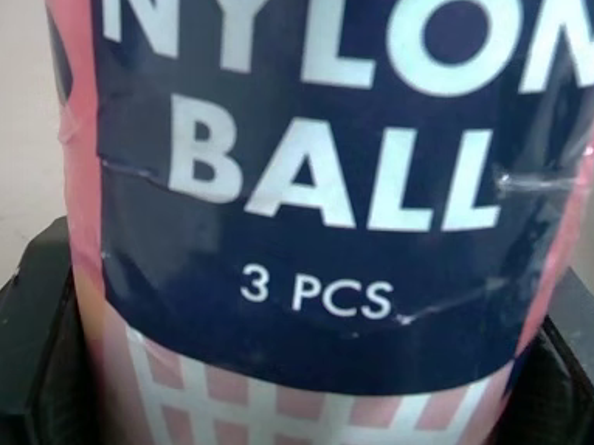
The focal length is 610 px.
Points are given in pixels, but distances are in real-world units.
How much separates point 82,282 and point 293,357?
2.4cm

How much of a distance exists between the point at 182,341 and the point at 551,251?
0.036m

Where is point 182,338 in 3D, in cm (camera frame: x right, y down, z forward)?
(-1.1, 1.1, 5.8)

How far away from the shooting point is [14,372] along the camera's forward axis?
0.059 meters

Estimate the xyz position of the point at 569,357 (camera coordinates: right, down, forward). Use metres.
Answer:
(0.028, 0.014, 0.067)

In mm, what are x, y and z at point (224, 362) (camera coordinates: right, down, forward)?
(-7, 13, 58)

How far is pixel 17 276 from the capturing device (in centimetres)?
6.9

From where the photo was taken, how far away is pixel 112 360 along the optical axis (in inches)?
2.51

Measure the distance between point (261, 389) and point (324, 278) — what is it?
0.013 meters

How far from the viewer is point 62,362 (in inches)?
2.48

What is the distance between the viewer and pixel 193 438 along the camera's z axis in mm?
63

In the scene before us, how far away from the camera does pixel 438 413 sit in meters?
0.063

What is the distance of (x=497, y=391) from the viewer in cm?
6.6

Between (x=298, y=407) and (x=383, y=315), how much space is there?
0.48 inches

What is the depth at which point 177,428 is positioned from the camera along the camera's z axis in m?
0.063

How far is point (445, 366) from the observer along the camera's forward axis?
0.060 m
